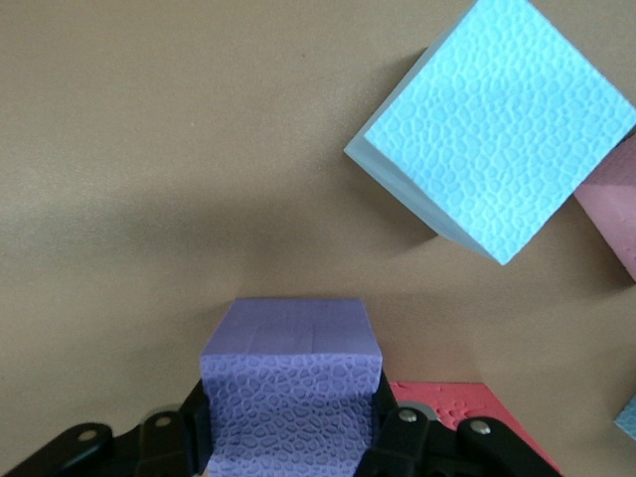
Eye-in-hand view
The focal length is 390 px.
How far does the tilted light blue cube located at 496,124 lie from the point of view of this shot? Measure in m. Depth: 0.110 m.
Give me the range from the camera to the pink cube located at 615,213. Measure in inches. Roughly 6.0 in from the viewpoint.
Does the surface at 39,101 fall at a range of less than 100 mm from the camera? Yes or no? no
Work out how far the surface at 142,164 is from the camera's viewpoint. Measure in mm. Maybe 168 mm.
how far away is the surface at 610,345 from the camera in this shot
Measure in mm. About 185 mm.
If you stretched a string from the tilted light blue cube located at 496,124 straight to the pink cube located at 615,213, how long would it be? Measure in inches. It comes to 3.3 in.
